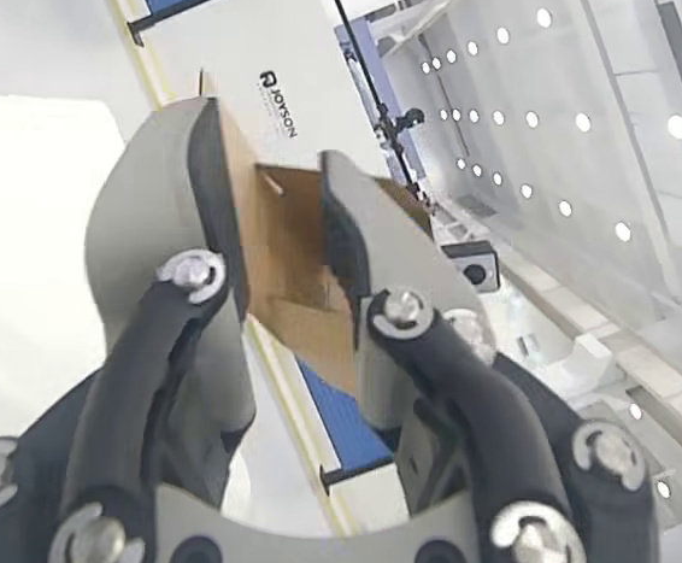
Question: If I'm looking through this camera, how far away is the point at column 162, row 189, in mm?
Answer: 104 mm

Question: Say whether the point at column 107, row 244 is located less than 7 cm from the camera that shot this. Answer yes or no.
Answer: No

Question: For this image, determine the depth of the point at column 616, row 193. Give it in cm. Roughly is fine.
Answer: 656 cm

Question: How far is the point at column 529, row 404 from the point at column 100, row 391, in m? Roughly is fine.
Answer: 0.06 m

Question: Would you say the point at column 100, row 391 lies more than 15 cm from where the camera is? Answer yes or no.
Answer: No

